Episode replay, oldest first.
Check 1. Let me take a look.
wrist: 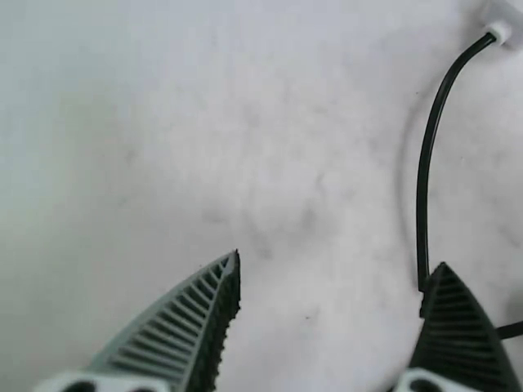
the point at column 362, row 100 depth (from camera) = 161 mm
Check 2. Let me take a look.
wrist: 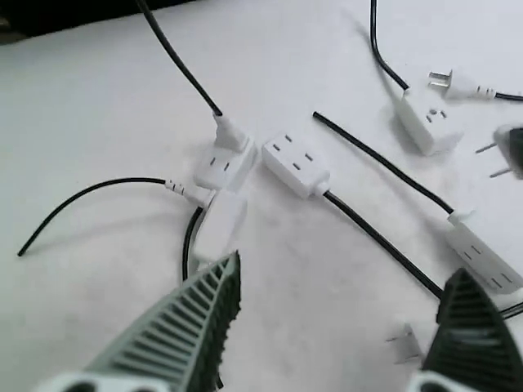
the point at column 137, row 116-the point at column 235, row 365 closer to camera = the point at column 235, row 365
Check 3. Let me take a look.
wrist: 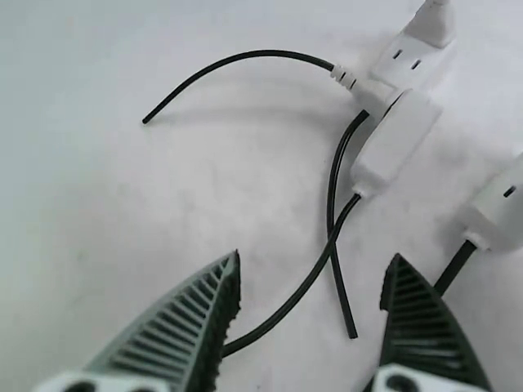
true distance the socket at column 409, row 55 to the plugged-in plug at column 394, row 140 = 50 mm
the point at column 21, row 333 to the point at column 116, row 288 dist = 50 mm
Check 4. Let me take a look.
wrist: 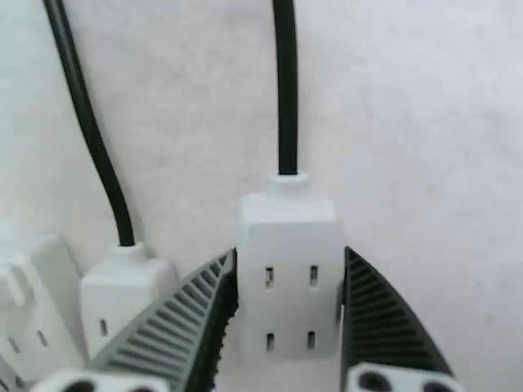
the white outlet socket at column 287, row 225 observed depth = 106 mm
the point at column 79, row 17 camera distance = 116 mm
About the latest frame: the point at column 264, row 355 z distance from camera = 118 mm
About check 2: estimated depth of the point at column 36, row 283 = 235 mm
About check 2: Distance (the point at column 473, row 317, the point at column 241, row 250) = 149 mm
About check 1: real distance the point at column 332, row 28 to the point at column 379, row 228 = 91 mm
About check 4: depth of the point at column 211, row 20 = 115 mm
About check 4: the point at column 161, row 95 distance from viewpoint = 123 mm
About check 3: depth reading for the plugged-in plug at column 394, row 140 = 156 mm
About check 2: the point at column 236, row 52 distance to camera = 283 mm
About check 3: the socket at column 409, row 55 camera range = 177 mm
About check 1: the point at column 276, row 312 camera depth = 152 mm
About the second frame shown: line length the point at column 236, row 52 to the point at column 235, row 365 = 216 mm
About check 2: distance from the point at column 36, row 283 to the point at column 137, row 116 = 129 mm
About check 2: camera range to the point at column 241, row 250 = 227 mm
